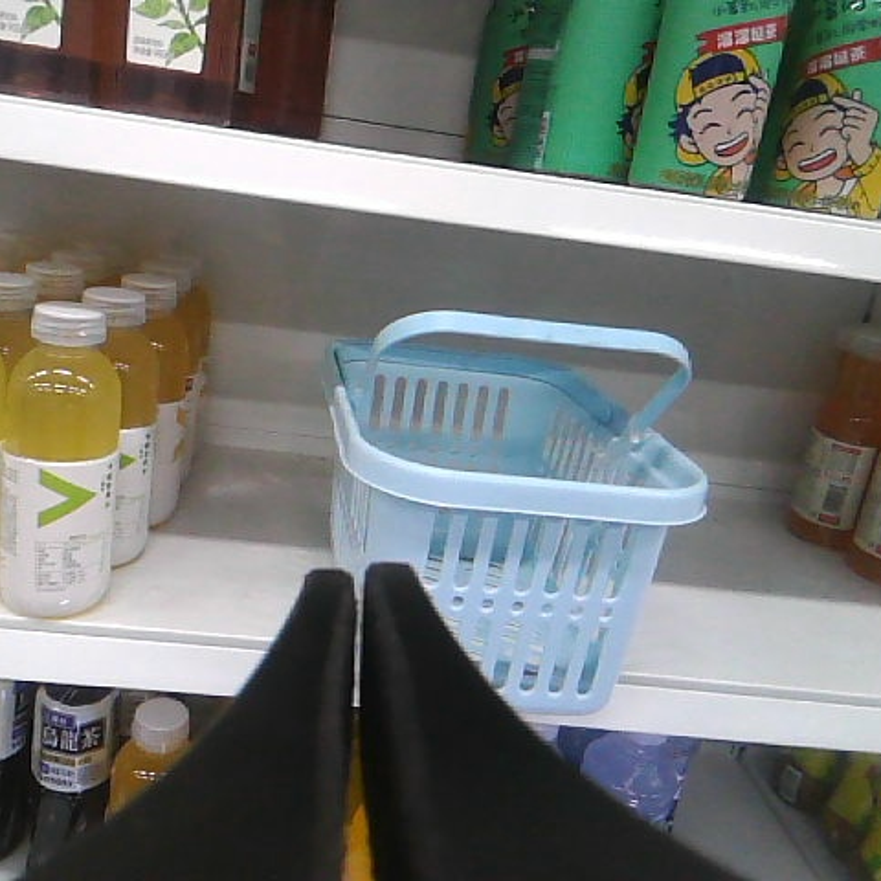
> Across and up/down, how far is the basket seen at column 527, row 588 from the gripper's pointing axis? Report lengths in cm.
In the tool frame, pointing the fingers straight at the basket seen at column 527, row 588 calls for a shift of 9.6 centimeters right and 19.7 centimeters down.
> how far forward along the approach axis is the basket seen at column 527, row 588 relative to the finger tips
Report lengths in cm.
Counting only the direction the gripper points, the basket seen at column 527, row 588 is ahead of the jaw tips by 31.1 centimeters.
